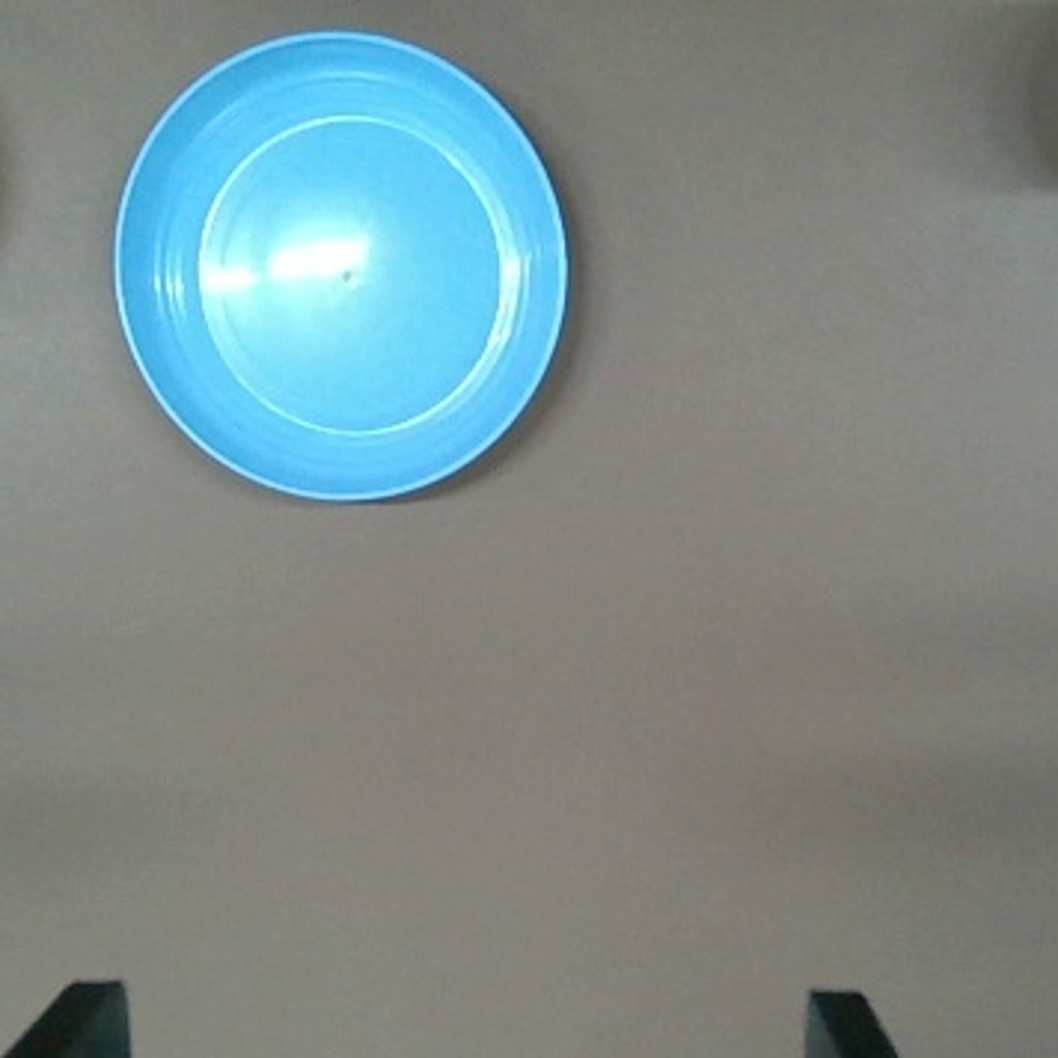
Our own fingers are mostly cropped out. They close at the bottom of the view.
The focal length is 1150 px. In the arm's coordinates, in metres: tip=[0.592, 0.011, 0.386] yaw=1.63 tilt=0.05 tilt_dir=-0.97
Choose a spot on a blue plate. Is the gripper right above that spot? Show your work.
Blue plate: at (343, 263)
Going straight down, the gripper lands at: (559, 608)
Gap right in the image ≈ -0.095 m
Gap up in the image ≈ 0.160 m
Image right, in the arm's axes = (cos(yaw), sin(yaw)) = (cos(1.63), sin(1.63)) = (-0.059, 0.998)
Image up, in the arm's axes = (-sin(yaw), cos(yaw)) = (-0.998, -0.059)
Move = gap right × image right + gap up × image up = -0.095 × (-0.059, 0.998) + 0.160 × (-0.998, -0.059) = (-0.154, -0.104) m
Goal = tip + move = (0.592, 0.011) + (-0.154, -0.104) = (0.438, -0.093) m
Distance to move = √((-0.154)² + (-0.104)²) = 0.186 m
Lined up (within 0.02 m)? 0.186 ≥ 0.02, so no
